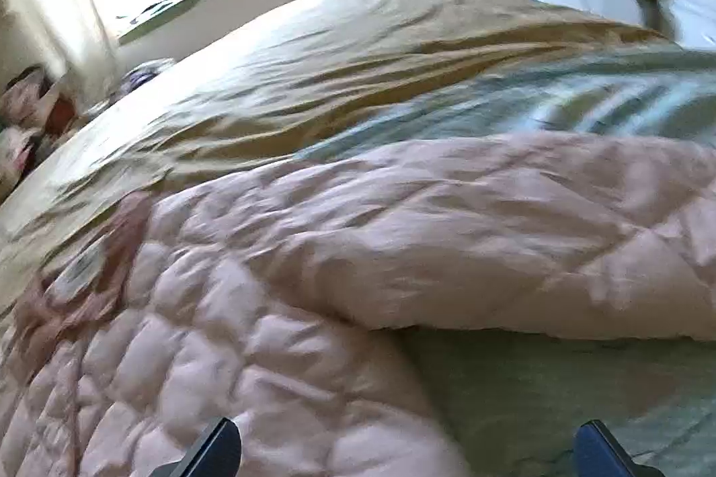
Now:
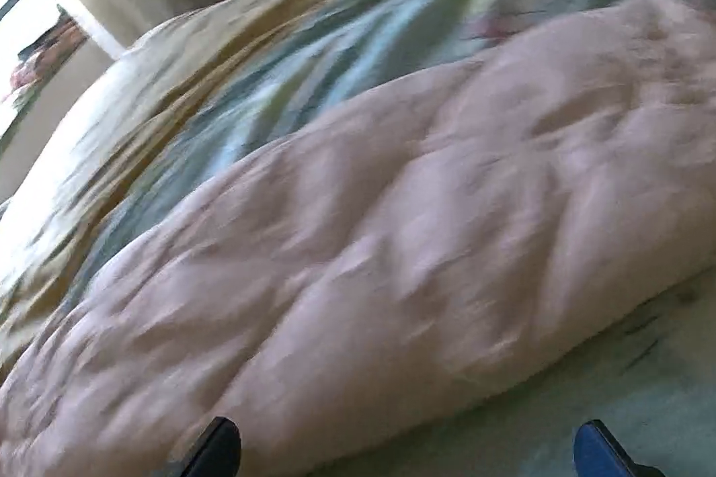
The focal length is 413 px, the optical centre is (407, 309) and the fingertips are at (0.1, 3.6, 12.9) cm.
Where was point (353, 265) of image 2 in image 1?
[668, 235]
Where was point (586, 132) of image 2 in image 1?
out of view
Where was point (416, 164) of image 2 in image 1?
[701, 201]
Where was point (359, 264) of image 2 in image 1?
[672, 236]
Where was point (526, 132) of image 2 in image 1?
out of view
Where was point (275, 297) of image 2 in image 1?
[618, 229]
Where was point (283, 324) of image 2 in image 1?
[625, 245]
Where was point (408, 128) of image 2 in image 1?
[695, 177]
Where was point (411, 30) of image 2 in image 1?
[684, 110]
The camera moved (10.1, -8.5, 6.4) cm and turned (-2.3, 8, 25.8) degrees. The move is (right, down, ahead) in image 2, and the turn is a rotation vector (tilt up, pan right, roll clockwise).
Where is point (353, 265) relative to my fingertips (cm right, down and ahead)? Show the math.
Match in image 1: (668, 235)
Lens distortion: too large to triangulate
Depth: about 13.8 cm
Right of the camera = (x - centre x) * depth / focal length = (353 - 407) * 13.8 / 413 = -1.8 cm
Down from the camera = (y - centre y) * depth / focal length = (265 - 309) * 13.8 / 413 = -1.5 cm
Offset = (right, down, depth) - fingertips = (-1.8, -1.5, 13.8) - (0.1, 3.6, 12.9) = (-1.9, -5.1, 0.9) cm
Between the fingers? no
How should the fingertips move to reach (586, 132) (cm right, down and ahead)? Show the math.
Match in image 1: out of view, so can't triangulate
Depth: about 12.7 cm
Right of the camera: about 6.3 cm
Down from the camera: about -6.3 cm
Offset = (right, down, depth) - fingertips = (6.3, -6.3, 12.7) - (0.1, 3.6, 12.9) = (6.2, -9.9, -0.2) cm
Between the fingers? no
